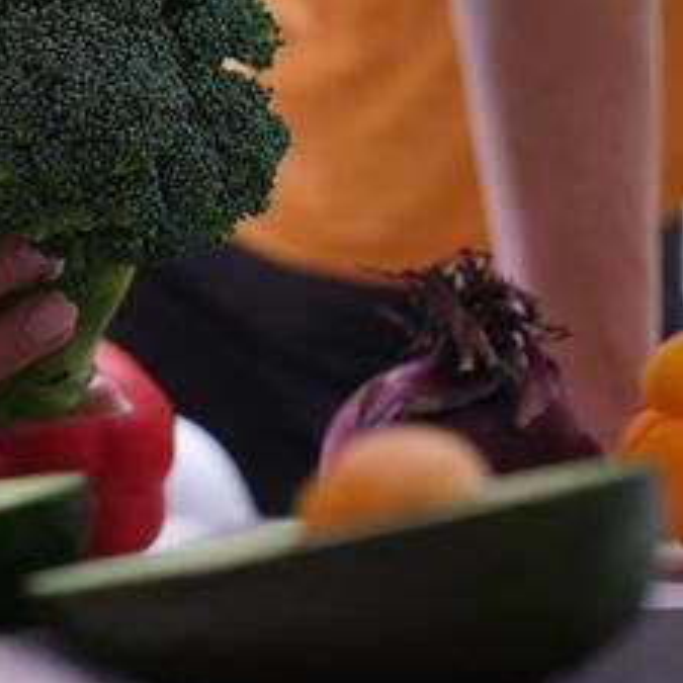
the avocado half @ (380, 602) or the red bell pepper @ (62, 444) nearer to camera
Answer in JSON. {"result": "avocado half"}
What distance is the red onion from the camera at? [cm] Answer in JSON. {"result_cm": 74}
